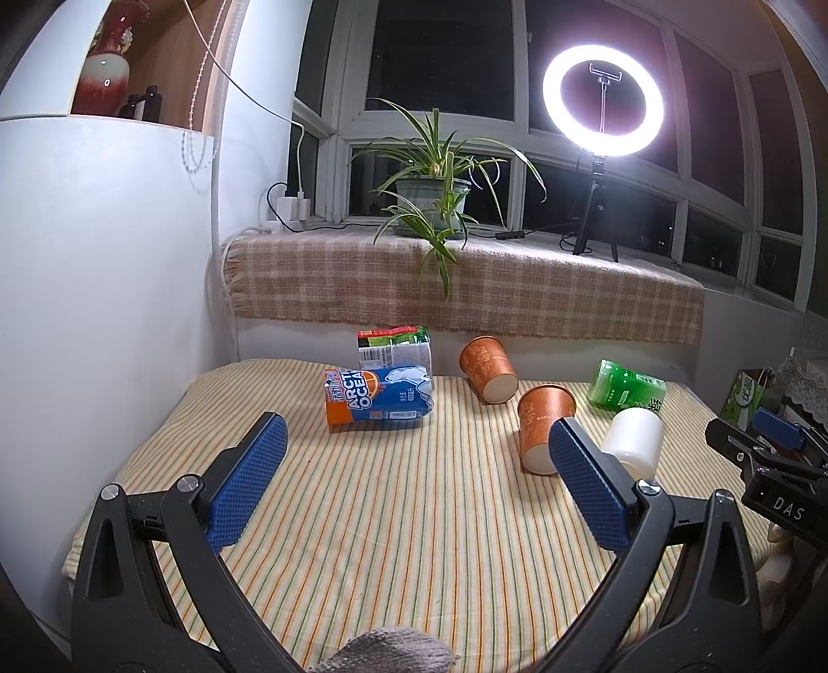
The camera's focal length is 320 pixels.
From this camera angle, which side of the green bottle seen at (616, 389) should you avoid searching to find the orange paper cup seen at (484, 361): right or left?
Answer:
right
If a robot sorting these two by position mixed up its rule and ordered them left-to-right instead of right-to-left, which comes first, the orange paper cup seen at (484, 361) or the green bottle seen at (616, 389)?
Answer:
the orange paper cup
